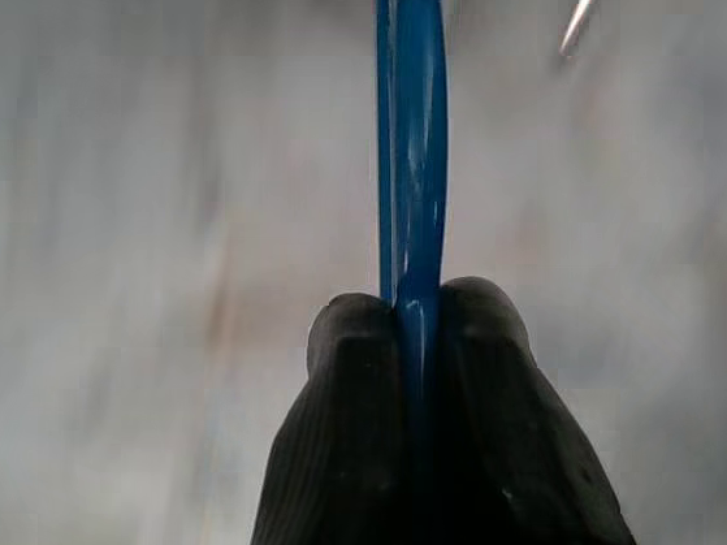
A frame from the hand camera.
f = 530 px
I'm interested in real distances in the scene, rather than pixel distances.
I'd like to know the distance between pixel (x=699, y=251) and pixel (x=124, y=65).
Approx. 91.9 centimeters.
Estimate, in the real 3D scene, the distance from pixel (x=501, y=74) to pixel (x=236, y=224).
Approx. 45.3 centimeters.
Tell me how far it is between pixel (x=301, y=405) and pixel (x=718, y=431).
Approx. 88.4 centimeters.
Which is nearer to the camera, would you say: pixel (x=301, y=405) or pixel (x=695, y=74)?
Pixel (x=301, y=405).
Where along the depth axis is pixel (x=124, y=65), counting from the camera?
Approx. 84.4 centimeters.
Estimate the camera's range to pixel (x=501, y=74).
Approx. 78.6 centimeters.
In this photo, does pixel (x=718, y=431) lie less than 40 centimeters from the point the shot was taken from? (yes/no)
No.
